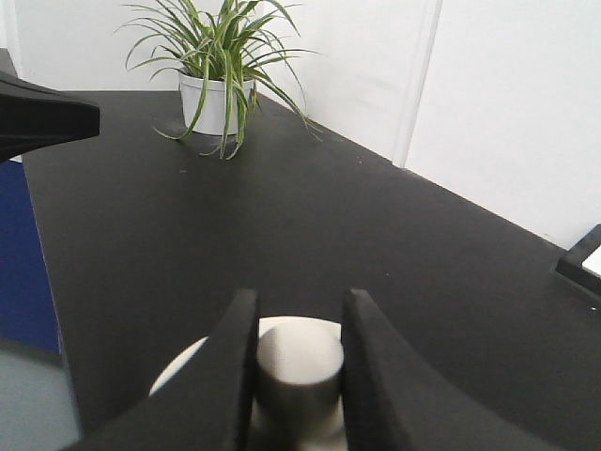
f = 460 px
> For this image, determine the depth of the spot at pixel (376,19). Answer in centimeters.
108.6 centimetres
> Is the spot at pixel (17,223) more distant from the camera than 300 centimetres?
no
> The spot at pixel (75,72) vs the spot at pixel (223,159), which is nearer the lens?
the spot at pixel (223,159)
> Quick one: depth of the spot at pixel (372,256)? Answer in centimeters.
68.5 centimetres
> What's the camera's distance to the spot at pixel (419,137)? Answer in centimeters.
102.5 centimetres
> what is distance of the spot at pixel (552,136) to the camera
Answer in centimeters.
77.5 centimetres
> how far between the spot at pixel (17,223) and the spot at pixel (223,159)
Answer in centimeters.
57.0 centimetres
